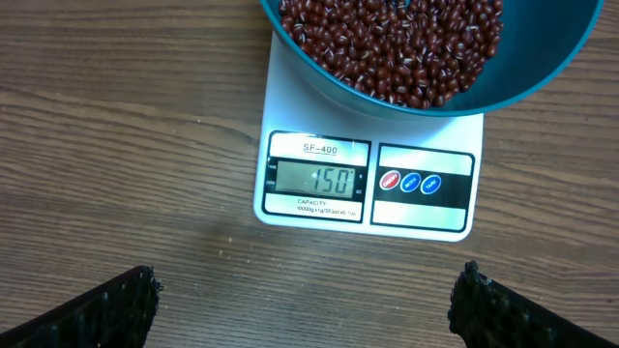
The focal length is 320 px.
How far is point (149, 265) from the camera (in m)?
0.21
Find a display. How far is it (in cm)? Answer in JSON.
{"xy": [304, 178], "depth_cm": 21.0}
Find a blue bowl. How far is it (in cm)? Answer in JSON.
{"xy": [548, 24], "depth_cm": 16.1}
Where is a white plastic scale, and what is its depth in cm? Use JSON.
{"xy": [364, 173], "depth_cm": 21.2}
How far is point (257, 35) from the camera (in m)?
0.23
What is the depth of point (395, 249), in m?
0.23
